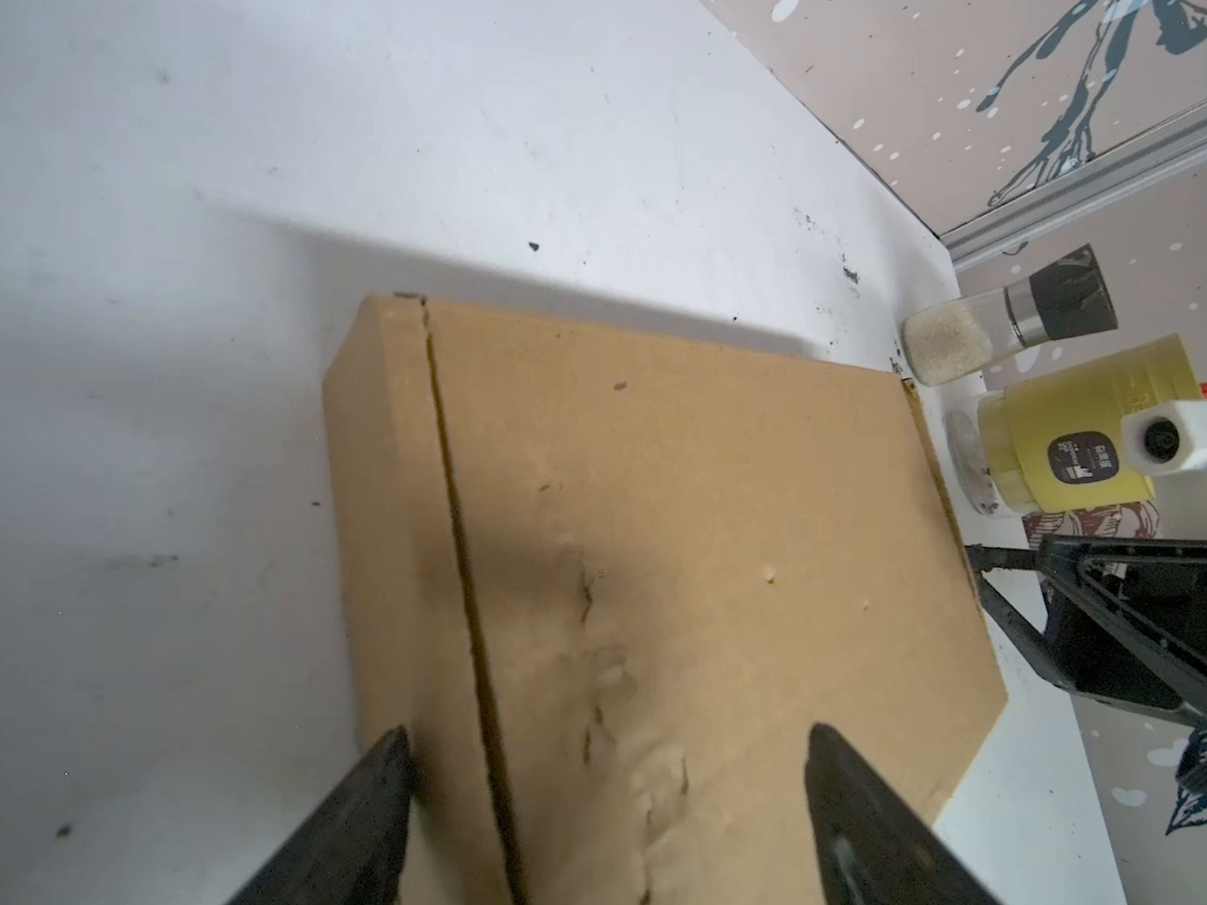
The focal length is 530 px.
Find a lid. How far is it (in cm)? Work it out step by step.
Pixel: (1071, 294)
Opposite edges: (1058, 260), (1084, 334)
Span in pixels = √((1084 − 1058)² + (334 − 260)²) = 78 px
Actual span ≈ 5.3 cm
Distance = focal length × actual span ÷ span in pixels = 530 × 5.3 ÷ 78 = 36.0 cm
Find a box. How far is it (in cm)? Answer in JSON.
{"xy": [654, 571], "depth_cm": 12.8}
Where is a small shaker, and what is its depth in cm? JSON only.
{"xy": [955, 337], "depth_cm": 43.1}
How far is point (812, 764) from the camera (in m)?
0.091
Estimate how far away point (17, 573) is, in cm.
9.6
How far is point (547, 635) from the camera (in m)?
0.105
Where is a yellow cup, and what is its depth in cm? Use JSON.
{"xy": [1050, 423], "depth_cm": 42.5}
